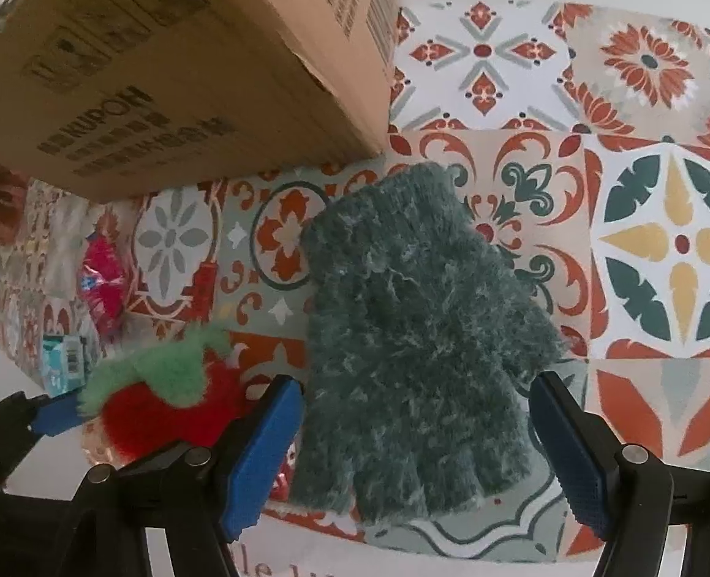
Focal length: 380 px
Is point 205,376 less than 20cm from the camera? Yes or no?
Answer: yes
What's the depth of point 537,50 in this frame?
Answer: 14.7cm or so.
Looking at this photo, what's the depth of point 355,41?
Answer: Point 355,41 sits about 11.9cm away.
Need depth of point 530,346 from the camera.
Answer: About 12.4cm from the camera.
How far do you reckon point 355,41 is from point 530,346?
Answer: roughly 13.0cm
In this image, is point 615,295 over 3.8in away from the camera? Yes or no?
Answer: yes
